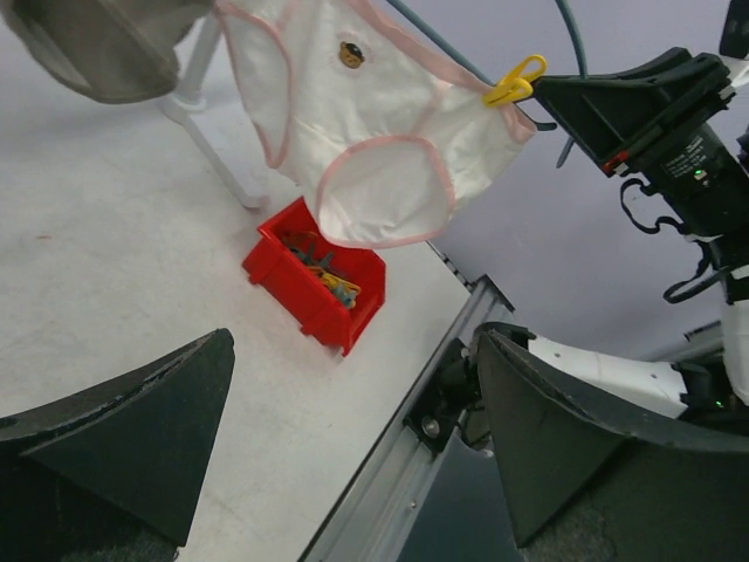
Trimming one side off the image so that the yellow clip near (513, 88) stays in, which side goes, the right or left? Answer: left
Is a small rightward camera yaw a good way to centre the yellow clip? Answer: yes
